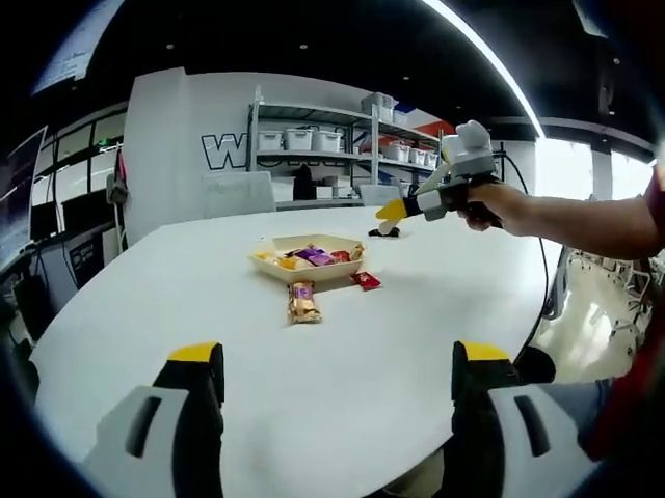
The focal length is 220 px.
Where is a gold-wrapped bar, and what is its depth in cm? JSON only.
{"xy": [303, 302], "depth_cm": 25.0}
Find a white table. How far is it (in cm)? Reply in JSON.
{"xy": [157, 311], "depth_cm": 21.8}
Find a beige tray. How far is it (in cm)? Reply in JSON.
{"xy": [272, 271], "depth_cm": 33.1}
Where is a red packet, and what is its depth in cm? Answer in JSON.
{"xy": [365, 279], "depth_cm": 32.9}
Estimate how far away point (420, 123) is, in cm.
361.5
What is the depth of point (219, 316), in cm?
23.3
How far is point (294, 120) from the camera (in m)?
2.531
